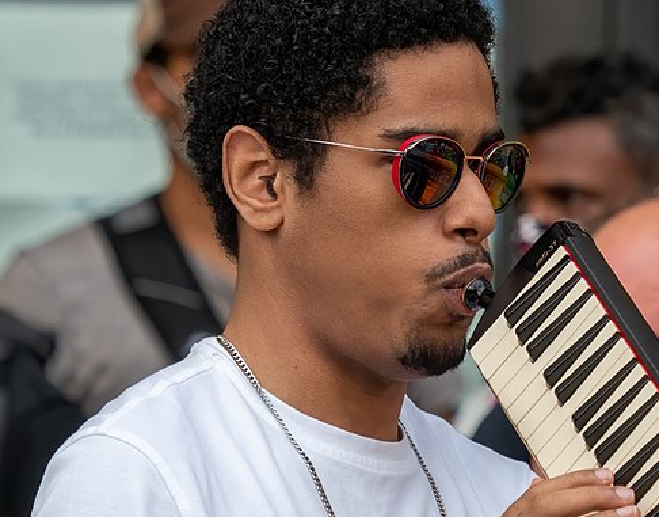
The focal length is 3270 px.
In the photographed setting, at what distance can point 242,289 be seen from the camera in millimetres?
3943

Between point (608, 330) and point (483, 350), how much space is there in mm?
229

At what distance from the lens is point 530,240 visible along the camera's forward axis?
7.02m

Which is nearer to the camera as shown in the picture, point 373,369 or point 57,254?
point 373,369

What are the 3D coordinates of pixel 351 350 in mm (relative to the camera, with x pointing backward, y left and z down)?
(-3758, -26, 106)

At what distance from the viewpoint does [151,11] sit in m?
7.32

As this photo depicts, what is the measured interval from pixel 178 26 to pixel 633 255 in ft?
6.13

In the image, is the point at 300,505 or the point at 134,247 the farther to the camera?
the point at 134,247

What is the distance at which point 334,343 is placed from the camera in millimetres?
3786

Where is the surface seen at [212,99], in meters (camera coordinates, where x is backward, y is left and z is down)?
(-3.96, 0.14, -0.19)

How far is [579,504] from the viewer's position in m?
3.19

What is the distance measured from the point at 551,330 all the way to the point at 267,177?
48cm

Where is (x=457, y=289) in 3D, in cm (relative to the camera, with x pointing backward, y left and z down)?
(-369, -14, 4)

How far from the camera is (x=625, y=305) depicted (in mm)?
3483

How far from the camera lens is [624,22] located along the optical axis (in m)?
9.94

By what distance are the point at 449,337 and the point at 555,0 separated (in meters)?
6.43

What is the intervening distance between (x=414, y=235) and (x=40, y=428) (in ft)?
6.93

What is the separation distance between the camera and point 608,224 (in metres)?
5.97

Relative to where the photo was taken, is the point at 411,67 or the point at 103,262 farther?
the point at 103,262

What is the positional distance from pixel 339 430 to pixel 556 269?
1.29ft

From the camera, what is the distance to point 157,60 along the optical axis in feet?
24.0
